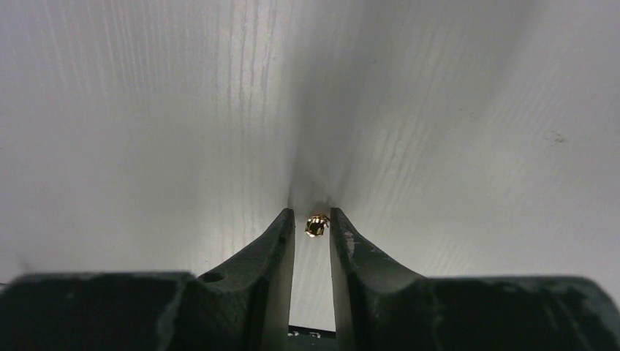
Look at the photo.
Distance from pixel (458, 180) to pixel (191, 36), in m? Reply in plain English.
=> Pixel (191, 36) and pixel (458, 180) are 0.124 m apart.
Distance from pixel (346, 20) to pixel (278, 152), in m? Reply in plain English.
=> Pixel (278, 152) and pixel (346, 20) are 0.058 m apart.
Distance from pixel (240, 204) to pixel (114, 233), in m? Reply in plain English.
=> Pixel (114, 233) and pixel (240, 204) are 0.071 m apart.
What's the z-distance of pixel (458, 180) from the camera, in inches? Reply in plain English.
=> Pixel (458, 180) appears at a camera distance of 5.5 in.
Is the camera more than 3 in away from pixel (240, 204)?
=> yes
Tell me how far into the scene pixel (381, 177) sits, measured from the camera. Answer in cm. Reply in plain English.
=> Measured from the camera, pixel (381, 177) is 14.0 cm away.
